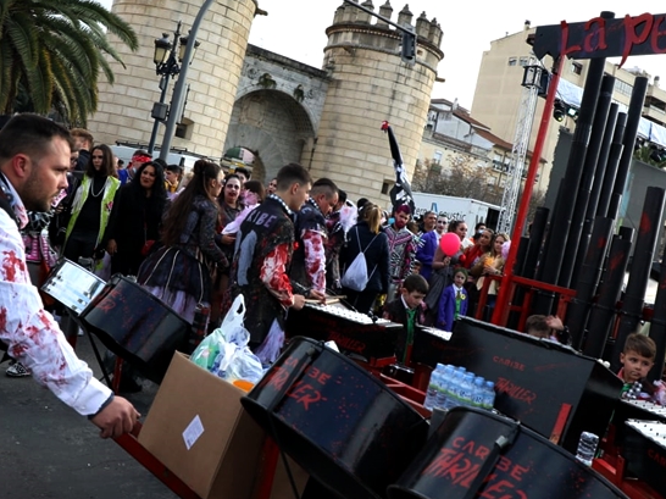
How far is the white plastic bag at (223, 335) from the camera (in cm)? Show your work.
Opposite edges: (243, 297), (192, 361)
Actual size ≈ 35.5 cm
Size in pixels = √((243 - 192)² + (361 - 297)²) = 82 px
Focal length ≈ 820 px
Distance from the camera = focal length × actual size / size in pixels = 820 × 35.5 / 82 = 355.0 cm
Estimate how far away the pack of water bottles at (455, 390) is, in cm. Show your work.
Opposite edges: (426, 393), (495, 393)
Actual size ≈ 28.6 cm
Size in pixels = 495 - 426 = 69 px
Distance from the camera = focal length × actual size / size in pixels = 820 × 28.6 / 69 = 339.9 cm
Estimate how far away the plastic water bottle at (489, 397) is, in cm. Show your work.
Opposite edges: (491, 381), (487, 409)
Actual size ≈ 11.8 cm
Size in pixels = √((491 - 487)² + (409 - 381)²) = 28 px
Distance from the camera = focal length × actual size / size in pixels = 820 × 11.8 / 28 = 345.6 cm
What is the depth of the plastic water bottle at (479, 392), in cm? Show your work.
Opposite edges: (480, 376), (476, 407)
Actual size ≈ 12.6 cm
Size in pixels = √((480 - 476)² + (407 - 376)²) = 31 px
Distance from the camera = focal length × actual size / size in pixels = 820 × 12.6 / 31 = 333.3 cm
